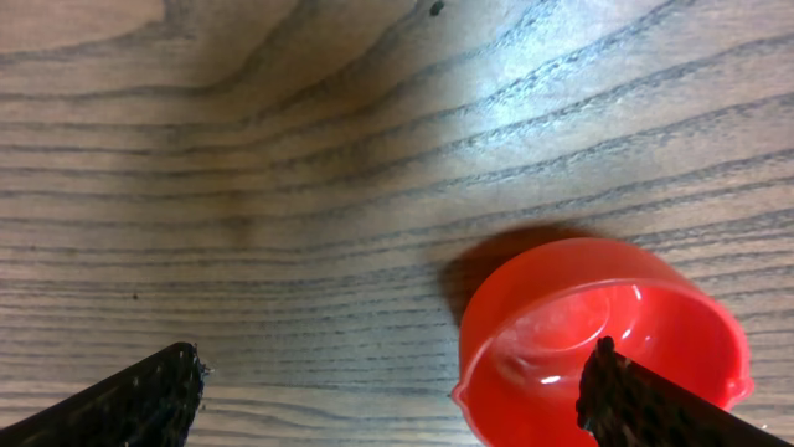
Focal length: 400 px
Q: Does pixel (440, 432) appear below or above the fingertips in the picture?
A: Below.
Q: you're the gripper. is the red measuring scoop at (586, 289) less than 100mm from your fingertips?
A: Yes.
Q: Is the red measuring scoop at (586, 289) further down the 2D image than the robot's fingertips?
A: No.
